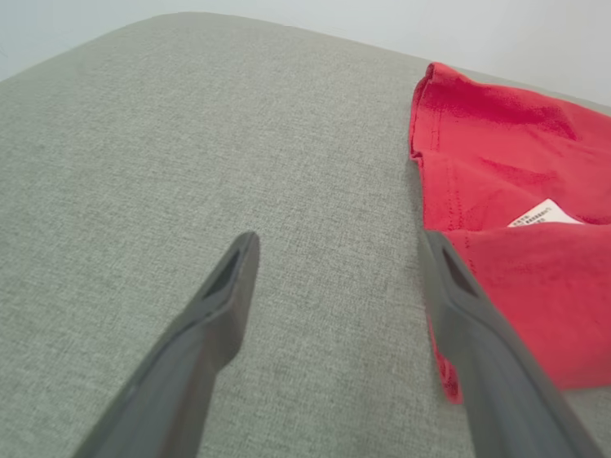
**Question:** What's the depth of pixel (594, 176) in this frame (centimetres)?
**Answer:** Depth: 22.4 centimetres.

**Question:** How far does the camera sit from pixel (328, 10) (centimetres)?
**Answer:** 55.9 centimetres, roughly.

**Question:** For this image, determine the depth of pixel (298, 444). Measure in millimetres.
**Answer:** About 141 millimetres from the camera.

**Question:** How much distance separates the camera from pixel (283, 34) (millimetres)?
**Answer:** The depth is 410 millimetres.

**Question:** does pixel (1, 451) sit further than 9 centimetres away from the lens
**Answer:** Yes.

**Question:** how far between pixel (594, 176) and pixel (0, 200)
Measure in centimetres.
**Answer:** It's about 33.3 centimetres.

